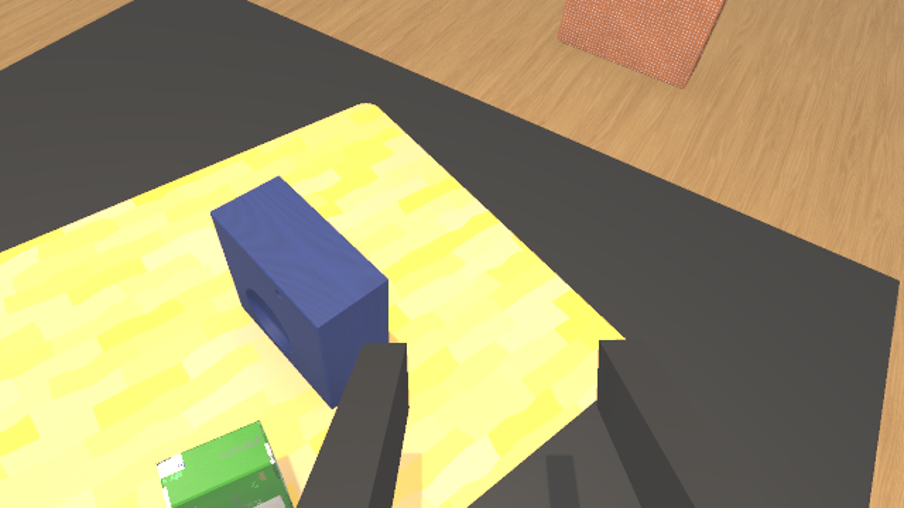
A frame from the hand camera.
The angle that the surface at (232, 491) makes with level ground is 90°.
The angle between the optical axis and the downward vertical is 38°.
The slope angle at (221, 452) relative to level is 0°.
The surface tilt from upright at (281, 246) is 90°.
